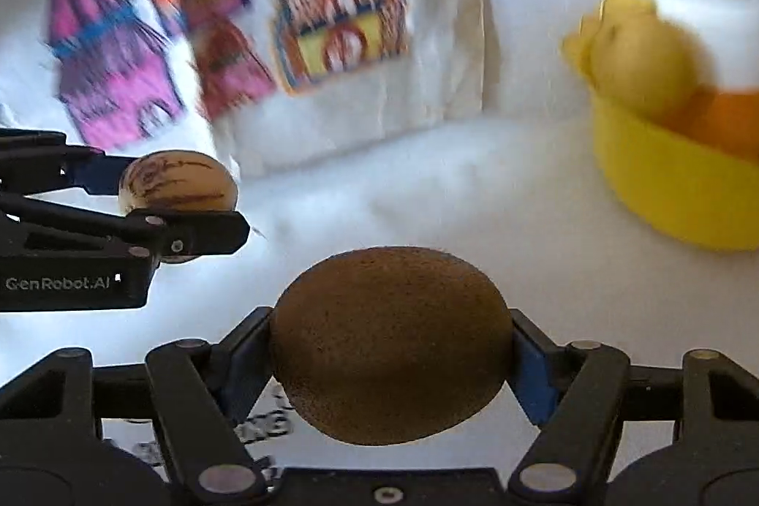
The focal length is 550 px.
Q: Suppose the image is mirrored across its horizontal midline. Is the pale yellow fruit seen at (640, 60) then right or left of centre? Return JSON.
A: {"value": "right"}
Q: If the brown kiwi seen at (392, 344) tows the pale yellow fruit seen at (640, 60) behind it, which way is the pair heading in the image, left or right? Return JSON.
A: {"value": "left"}
Q: In a coordinate system for this image where y increases upward, would the brown kiwi seen at (392, 344) get a lower y value than the pale yellow fruit seen at (640, 60)? Return JSON.
A: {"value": "yes"}
